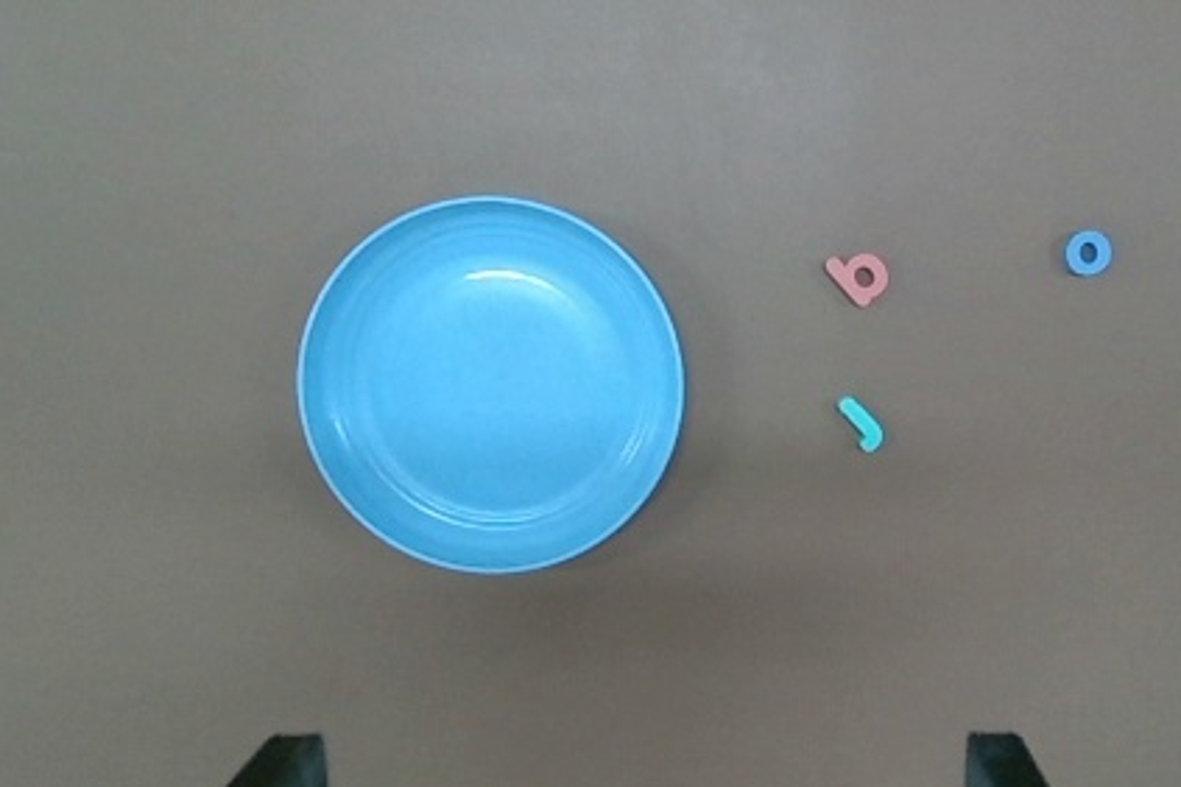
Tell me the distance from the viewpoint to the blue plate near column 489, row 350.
22.8 in
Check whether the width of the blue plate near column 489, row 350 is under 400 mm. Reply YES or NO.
YES
